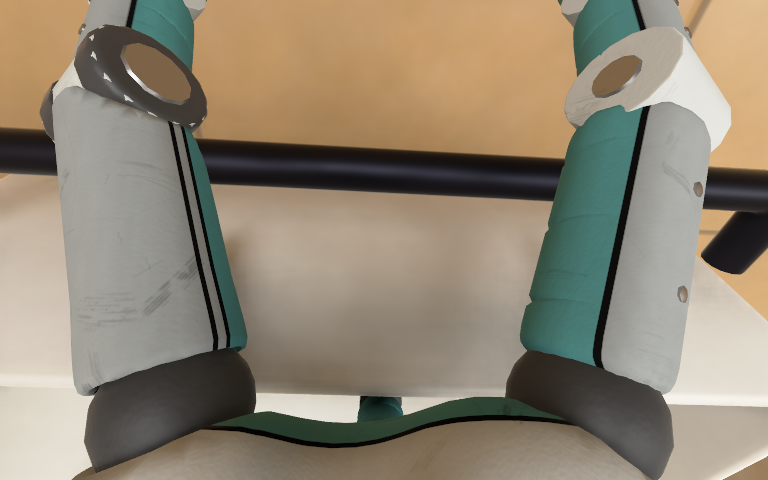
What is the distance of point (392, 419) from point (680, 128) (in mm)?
56

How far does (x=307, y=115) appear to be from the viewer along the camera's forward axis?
0.274 meters

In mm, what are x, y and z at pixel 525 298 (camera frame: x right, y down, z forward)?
(70, 29, 171)

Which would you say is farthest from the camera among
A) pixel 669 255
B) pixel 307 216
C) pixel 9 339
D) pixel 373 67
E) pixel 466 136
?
pixel 466 136

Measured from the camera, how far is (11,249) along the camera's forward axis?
6.93 inches

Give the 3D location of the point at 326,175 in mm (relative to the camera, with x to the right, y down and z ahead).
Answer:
(-22, -25, 131)

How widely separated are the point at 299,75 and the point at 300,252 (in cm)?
14.7

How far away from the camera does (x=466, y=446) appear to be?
0.107 ft

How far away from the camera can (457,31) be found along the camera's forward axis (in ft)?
0.783

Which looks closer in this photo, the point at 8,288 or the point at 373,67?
the point at 8,288

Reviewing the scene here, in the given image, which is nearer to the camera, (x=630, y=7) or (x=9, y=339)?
(x=630, y=7)

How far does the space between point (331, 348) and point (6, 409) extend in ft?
0.881

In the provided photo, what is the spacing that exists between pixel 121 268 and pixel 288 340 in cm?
11.0

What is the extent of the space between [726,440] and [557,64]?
9.96 inches

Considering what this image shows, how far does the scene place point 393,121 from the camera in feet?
0.910

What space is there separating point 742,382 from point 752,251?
0.192 ft

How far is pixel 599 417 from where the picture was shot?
0.038m

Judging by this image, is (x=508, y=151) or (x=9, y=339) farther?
(x=508, y=151)

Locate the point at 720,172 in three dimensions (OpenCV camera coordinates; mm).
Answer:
(135, -27, 138)

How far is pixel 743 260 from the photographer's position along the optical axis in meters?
0.159

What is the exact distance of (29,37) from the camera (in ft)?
0.787

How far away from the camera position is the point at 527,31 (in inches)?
9.40

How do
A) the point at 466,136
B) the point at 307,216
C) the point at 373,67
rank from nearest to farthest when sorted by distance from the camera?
the point at 307,216 → the point at 373,67 → the point at 466,136
